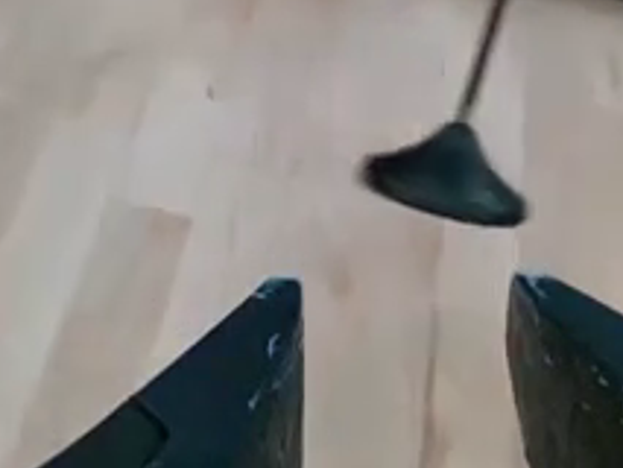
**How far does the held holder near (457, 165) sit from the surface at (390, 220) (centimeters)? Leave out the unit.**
6.2

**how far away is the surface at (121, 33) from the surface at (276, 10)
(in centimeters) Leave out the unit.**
10.8

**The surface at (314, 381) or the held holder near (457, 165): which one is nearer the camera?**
surface at (314, 381)

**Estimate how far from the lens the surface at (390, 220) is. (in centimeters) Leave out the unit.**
55.5

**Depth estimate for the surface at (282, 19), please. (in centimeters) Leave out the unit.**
63.4

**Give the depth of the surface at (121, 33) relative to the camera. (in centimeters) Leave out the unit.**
60.1

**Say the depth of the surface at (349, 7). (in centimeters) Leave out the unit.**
65.3

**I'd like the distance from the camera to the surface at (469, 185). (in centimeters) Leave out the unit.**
57.5

